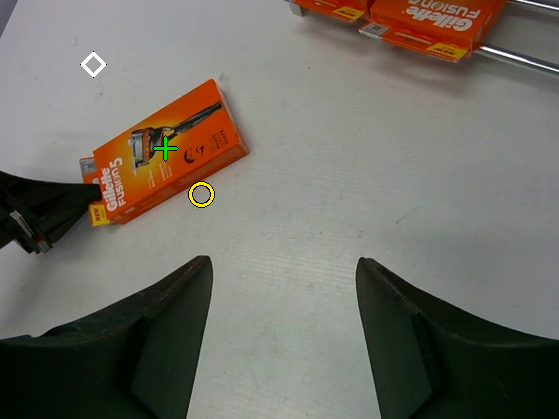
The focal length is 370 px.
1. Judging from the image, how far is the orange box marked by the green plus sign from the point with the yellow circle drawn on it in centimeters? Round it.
7 cm
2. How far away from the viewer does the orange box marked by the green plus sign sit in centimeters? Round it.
41 cm
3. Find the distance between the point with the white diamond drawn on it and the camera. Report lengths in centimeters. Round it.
54 cm
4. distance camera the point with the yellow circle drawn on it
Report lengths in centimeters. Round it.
41 cm
